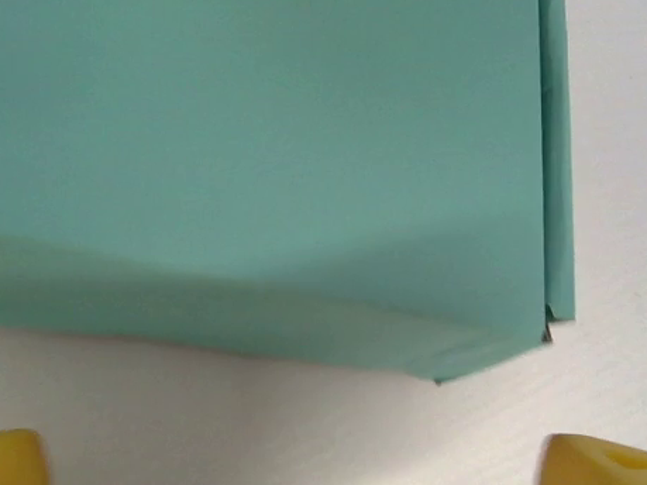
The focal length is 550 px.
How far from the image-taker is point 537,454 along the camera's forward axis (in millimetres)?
164

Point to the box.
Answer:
(216,129)

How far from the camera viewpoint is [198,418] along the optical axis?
0.404ft

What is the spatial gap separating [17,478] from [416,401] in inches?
3.93

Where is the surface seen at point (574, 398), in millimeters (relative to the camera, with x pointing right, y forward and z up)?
(78, 175, -49)

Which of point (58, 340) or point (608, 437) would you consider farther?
point (608, 437)

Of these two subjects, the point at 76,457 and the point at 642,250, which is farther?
the point at 642,250

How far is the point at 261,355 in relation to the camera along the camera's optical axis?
13.3 centimetres

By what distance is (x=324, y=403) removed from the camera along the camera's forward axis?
13.8cm

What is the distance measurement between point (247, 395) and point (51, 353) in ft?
0.146

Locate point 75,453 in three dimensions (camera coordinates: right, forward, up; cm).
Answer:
(-5.1, 11.0, -4.4)

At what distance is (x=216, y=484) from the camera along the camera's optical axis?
0.122 m

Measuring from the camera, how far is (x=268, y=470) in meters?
0.128

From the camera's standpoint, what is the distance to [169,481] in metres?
0.118

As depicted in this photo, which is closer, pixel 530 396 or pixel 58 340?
pixel 58 340

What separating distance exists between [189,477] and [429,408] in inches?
2.63

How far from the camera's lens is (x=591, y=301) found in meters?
0.188

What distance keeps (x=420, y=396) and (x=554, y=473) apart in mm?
61
